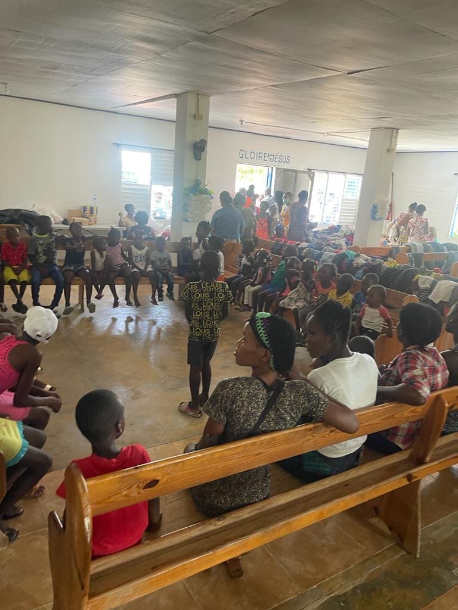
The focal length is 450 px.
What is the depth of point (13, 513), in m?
2.424
